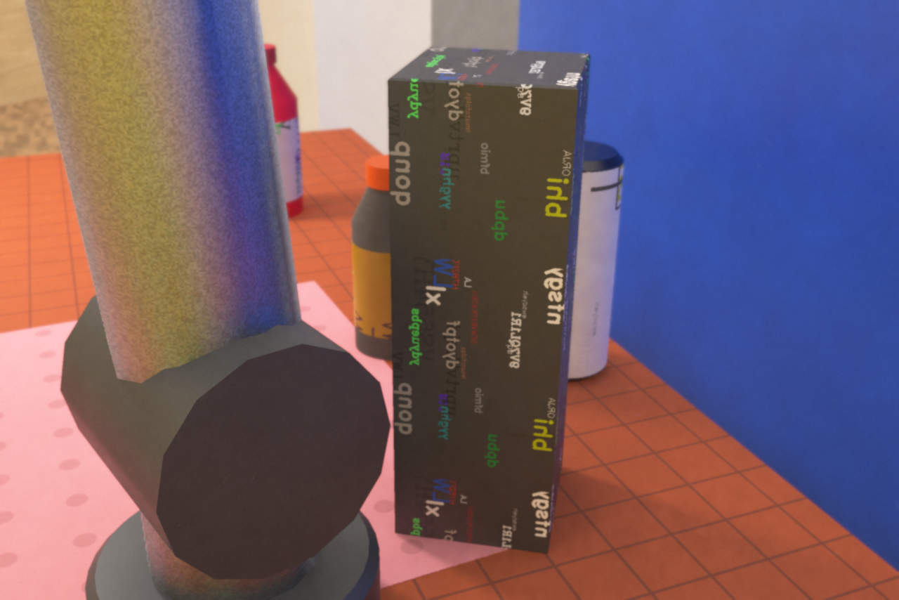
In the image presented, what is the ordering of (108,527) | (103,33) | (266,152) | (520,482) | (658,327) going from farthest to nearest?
(658,327) > (108,527) > (520,482) > (266,152) > (103,33)

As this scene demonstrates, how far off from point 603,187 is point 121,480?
0.980 ft

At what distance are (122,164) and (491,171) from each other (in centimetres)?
13.9

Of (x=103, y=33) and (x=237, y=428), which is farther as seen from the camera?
(x=237, y=428)

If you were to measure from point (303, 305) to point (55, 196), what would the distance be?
34.7 centimetres

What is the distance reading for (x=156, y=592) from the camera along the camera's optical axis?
13.66 inches

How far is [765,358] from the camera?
81.4 centimetres

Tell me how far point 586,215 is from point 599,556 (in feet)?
0.609

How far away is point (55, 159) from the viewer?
980 mm

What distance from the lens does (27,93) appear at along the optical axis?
12.727 feet

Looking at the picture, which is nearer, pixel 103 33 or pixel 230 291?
pixel 103 33

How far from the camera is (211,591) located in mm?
336

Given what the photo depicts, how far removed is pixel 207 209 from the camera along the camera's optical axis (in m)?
0.278

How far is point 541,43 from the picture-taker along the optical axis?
110.6 cm

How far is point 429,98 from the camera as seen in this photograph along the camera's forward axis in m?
0.349

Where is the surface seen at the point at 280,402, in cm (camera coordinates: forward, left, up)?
(30.0, 5.3, -3.2)

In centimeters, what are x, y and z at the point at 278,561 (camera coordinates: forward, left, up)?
(32.2, 5.8, -8.8)
